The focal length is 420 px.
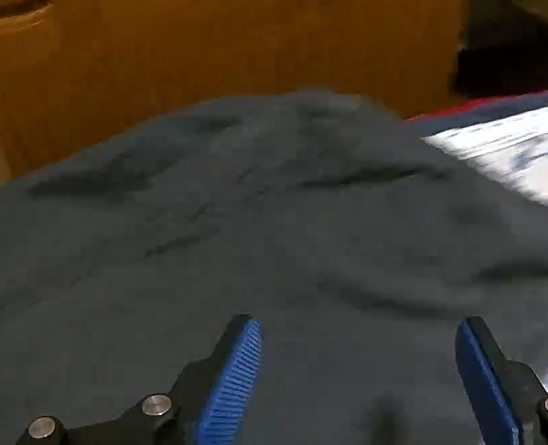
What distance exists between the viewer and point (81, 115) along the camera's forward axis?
0.630m

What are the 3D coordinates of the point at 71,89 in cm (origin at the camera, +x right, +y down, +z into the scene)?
(-33.4, -20.7, 59.4)

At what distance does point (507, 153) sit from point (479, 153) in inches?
1.20

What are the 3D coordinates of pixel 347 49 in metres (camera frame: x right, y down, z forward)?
(0.134, -0.339, 0.761)

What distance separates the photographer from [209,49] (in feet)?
2.142

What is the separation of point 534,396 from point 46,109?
713 mm

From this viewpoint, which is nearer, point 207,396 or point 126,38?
point 207,396

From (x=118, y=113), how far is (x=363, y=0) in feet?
1.599

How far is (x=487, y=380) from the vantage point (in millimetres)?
84

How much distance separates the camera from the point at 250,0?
621mm

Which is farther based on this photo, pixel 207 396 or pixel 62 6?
pixel 62 6

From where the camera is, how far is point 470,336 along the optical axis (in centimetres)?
10.2

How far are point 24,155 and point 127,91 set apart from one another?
0.700ft

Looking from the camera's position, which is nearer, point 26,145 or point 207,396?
point 207,396

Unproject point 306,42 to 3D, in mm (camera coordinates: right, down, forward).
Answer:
(50, -330, 717)

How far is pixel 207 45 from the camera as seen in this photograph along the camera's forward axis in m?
0.647

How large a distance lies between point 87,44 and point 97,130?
15.2 centimetres

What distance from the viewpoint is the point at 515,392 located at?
0.249 ft

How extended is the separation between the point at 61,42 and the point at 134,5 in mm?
126

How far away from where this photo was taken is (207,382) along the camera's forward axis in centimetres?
9.1

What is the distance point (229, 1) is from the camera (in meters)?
0.609
